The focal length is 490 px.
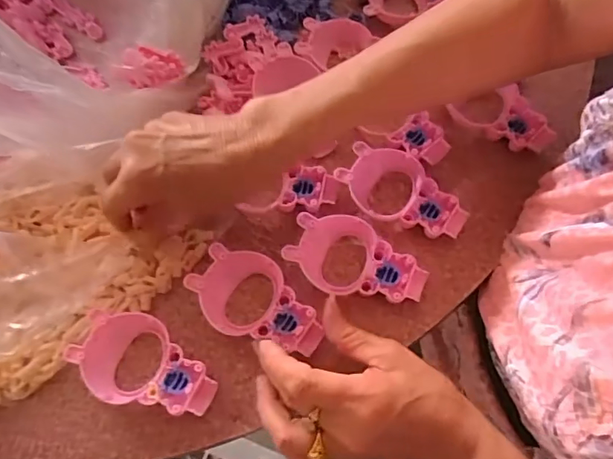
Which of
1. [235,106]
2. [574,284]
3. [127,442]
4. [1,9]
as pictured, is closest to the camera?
[574,284]

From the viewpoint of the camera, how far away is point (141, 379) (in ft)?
1.161

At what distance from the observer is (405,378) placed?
0.971 ft

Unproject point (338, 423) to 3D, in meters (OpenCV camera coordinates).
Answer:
(0.018, 0.113, 0.282)

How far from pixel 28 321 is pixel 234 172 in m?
0.190

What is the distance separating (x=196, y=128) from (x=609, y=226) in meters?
0.249

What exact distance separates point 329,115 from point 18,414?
30.2cm

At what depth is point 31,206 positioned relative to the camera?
38.8cm

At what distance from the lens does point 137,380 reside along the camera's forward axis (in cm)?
35.3

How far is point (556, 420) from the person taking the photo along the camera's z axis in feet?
0.800

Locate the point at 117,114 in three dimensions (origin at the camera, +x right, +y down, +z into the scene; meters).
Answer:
(-0.141, -0.086, 0.366)

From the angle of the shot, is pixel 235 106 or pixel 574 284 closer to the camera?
pixel 574 284

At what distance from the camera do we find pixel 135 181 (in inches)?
11.97

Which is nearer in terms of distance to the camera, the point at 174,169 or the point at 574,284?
the point at 574,284

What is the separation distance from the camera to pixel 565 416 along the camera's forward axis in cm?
24.0

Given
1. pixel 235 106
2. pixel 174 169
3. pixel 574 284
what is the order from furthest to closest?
pixel 235 106, pixel 174 169, pixel 574 284

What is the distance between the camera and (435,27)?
30.9cm

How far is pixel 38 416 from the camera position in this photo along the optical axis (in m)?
0.350

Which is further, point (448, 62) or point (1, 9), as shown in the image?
point (1, 9)

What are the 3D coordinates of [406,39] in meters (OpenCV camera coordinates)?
(0.065, -0.124, 0.315)

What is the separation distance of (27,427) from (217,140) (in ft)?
0.796

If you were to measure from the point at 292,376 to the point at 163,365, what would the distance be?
0.372 feet

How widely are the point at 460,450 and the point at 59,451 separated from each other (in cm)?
26.8
